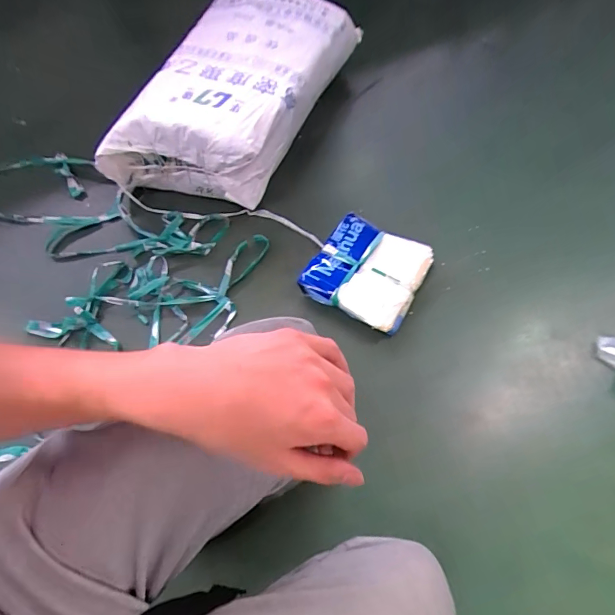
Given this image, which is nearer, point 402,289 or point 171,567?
point 171,567

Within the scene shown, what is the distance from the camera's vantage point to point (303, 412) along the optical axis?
23.6cm

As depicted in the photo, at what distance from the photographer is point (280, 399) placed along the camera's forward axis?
236mm

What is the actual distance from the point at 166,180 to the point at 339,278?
484mm

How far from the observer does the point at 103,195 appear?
1.034 m

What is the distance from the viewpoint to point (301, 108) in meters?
0.969

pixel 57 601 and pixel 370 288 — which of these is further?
pixel 370 288

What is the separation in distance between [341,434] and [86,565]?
0.747ft

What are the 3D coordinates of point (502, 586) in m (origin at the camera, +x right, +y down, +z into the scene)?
(0.320, 0.458, 0.680)

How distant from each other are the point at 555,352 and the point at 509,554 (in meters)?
0.388

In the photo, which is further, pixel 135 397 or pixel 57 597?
pixel 57 597

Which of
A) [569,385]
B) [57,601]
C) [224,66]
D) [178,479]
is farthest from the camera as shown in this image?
[224,66]

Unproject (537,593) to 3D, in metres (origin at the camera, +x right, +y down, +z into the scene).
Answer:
(0.370, 0.461, 0.667)

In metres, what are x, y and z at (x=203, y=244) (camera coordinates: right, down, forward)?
(-0.237, -0.143, 0.940)

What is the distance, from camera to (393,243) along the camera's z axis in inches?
36.43

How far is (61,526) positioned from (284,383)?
20.9 centimetres

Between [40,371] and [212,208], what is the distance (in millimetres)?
833

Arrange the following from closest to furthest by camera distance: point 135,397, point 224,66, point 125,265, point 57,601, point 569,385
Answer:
point 135,397 → point 57,601 → point 569,385 → point 125,265 → point 224,66

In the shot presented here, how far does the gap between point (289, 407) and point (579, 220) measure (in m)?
1.158

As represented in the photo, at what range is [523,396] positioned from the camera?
2.642ft

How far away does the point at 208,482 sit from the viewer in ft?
0.896

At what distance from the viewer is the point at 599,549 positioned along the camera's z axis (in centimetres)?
68.4

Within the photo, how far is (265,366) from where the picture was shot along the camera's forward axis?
0.820 ft
